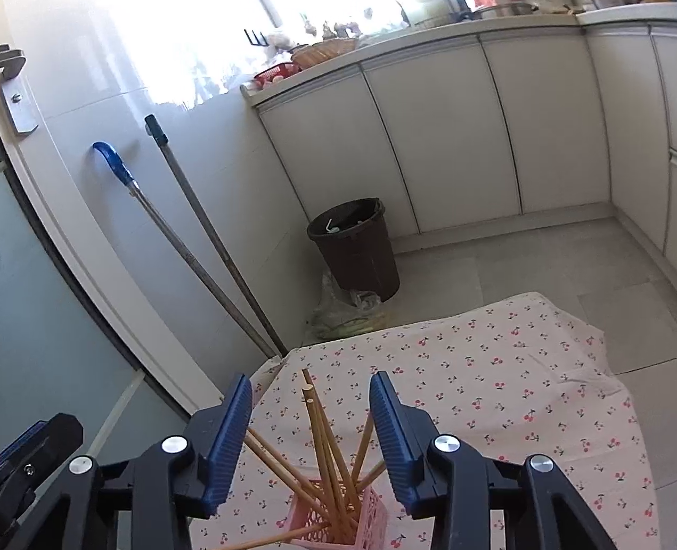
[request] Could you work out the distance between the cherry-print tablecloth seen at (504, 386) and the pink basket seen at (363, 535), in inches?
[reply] 10.6
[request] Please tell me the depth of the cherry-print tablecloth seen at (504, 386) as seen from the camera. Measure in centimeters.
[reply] 37.9
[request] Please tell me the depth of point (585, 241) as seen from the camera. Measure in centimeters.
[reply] 92.2
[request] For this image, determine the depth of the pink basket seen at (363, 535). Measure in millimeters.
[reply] 214
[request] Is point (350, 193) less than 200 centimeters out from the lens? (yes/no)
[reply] Yes
